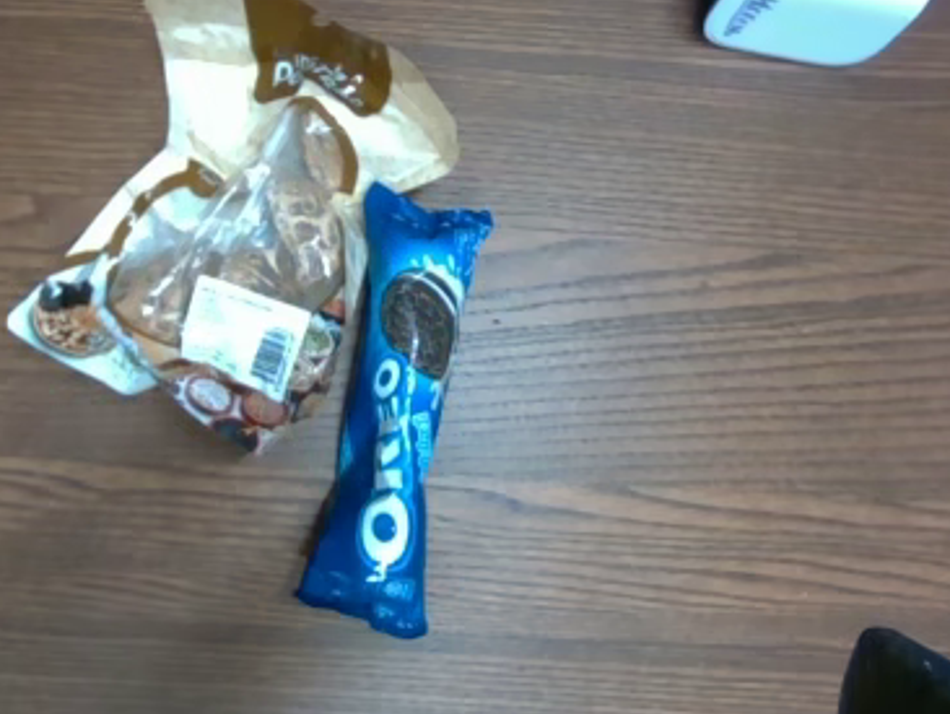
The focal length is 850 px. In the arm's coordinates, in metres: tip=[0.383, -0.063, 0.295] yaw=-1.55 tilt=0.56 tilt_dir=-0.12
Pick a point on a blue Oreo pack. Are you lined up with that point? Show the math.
Blue Oreo pack: at (367, 567)
Spot straight below the gripper: (323, 507)
Offset right in the image: about 0.019 m
Offset up in the image: about -0.022 m
Image right, in the arm's axes = (cos(yaw), sin(yaw)) = (cos(-1.55), sin(-1.55)) = (0.021, -1.000)
Image up, in the arm's axes = (-sin(yaw), cos(yaw)) = (1.000, 0.021)
Move = offset right * image right + offset up * image up = 0.019 * (0.021, -1.000) + (-0.022) * (1.000, 0.021) = (-0.022, -0.019) m
Goal = tip + move = (0.383, -0.063) + (-0.022, -0.019) = (0.361, -0.082) m
Length of the move = sqrt((-0.022)^2 + (-0.019)^2) = 0.029 m
Lined up (within 0.02 m)? 0.029 >= 0.02, so no
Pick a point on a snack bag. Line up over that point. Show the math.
Snack bag: at (201, 294)
Spot straight below the gripper: (323, 507)
Offset right in the image: about -0.053 m
Offset up in the image: about 0.089 m
Image right, in the arm's axes = (cos(yaw), sin(yaw)) = (cos(-1.55), sin(-1.55)) = (0.021, -1.000)
Image up, in the arm's axes = (-sin(yaw), cos(yaw)) = (1.000, 0.021)
Move = offset right * image right + offset up * image up = -0.053 * (0.021, -1.000) + 0.089 * (1.000, 0.021) = (0.088, 0.055) m
Goal = tip + move = (0.383, -0.063) + (0.088, 0.055) = (0.471, -0.008) m
Length of the move = sqrt(0.088^2 + 0.055^2) = 0.104 m
Lined up to begin with (within 0.02 m)? 0.104 >= 0.02, so no
